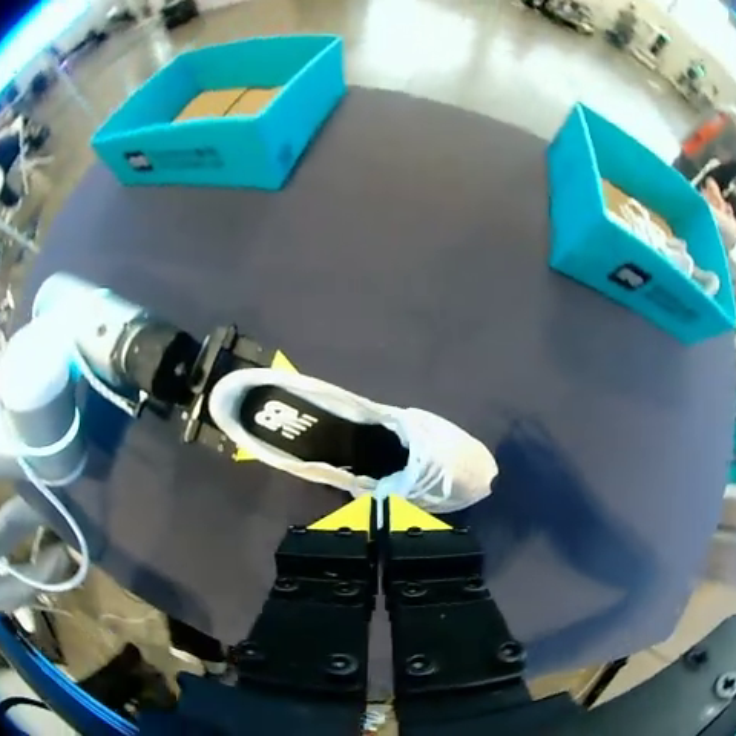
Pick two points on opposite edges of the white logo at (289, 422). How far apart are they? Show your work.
True span ~ 5.1 cm
Edges: (261, 409), (306, 430)
Apparent span = sqrt((306 - 261)**2 + (430 - 409)**2) = 50 px
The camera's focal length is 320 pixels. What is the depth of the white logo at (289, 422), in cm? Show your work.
Depth = focal length * true span / apparent span = 320 * 5.1 / 50 = 32.6 cm
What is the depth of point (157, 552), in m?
0.309
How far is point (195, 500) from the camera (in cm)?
32.8
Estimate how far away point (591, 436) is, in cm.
37.4
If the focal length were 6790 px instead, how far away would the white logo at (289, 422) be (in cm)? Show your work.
Depth = focal length * true span / apparent span = 6790 * 5.1 / 50 = 692.6 cm
